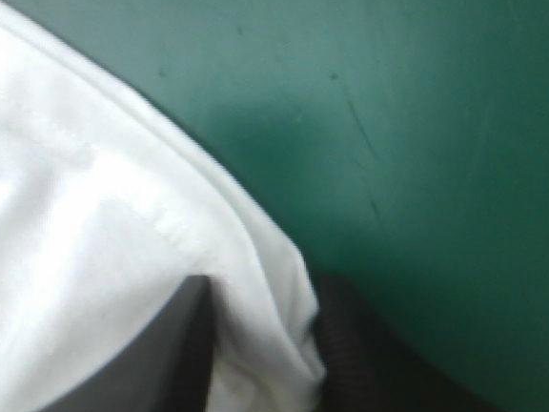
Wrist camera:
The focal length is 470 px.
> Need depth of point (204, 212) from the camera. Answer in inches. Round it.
4 in
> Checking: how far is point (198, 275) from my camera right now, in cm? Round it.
12 cm
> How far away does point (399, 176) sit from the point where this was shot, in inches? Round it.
4 in
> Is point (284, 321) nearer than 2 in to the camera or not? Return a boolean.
False
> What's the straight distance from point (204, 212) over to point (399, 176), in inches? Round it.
2 in
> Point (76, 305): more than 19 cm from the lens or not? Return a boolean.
False
